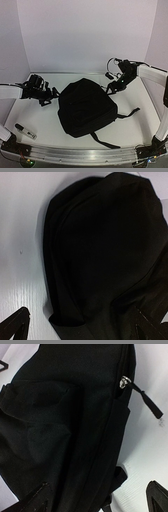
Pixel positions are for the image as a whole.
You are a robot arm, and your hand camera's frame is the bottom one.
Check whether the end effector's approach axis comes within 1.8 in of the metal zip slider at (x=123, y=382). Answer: No.
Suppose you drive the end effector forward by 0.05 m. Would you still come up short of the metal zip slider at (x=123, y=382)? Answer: Yes.
